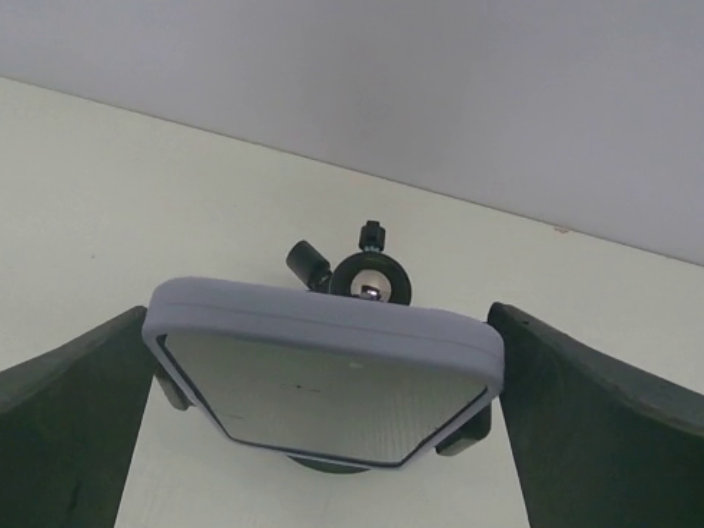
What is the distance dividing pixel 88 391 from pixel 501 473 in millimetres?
283

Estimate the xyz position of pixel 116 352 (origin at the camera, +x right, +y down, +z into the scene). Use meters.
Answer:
(-0.051, 0.019, 0.120)

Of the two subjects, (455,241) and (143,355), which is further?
(455,241)

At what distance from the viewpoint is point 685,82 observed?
0.268 m

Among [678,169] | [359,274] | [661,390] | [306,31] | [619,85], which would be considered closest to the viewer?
[661,390]

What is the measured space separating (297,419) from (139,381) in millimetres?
54

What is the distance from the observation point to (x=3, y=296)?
353mm

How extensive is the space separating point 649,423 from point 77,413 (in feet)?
0.311

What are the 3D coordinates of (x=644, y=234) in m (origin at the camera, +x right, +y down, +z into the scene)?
(0.198, -0.020, 0.389)

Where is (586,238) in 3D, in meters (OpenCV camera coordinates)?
(0.163, -0.018, 0.399)

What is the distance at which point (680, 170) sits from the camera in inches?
12.77

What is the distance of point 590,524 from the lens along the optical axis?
9.7 cm

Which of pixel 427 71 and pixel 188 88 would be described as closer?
pixel 427 71

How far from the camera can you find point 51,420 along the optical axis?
0.092 metres

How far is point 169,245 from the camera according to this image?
0.374 m

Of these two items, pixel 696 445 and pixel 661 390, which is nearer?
pixel 696 445

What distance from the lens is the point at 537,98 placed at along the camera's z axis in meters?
0.303

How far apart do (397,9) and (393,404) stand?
0.682 ft

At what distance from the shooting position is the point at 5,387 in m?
0.089

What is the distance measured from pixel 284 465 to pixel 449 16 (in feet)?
0.843

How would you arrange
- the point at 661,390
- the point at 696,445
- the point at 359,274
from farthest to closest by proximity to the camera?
the point at 359,274
the point at 661,390
the point at 696,445

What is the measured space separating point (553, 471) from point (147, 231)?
12.81 inches

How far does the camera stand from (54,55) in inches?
15.00
